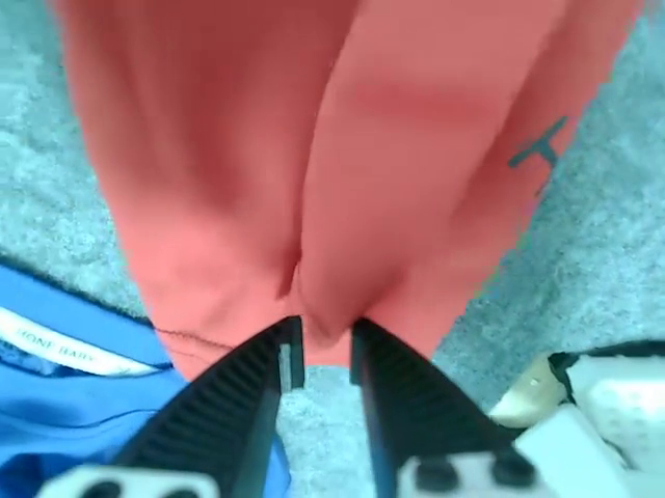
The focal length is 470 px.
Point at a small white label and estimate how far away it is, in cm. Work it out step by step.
Position in the image: (43, 342)
Edges: (67, 366), (77, 340)
Apparent size = √((77 - 67)² + (366 - 340)²) = 28 px
Real size ≈ 1.0 cm
Distance from the camera = focal length · real size / apparent size = 470 · 1.0 / 28 = 16.8 cm
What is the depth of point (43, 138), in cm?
14.1
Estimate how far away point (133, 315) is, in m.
0.17
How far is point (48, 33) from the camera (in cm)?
12.8
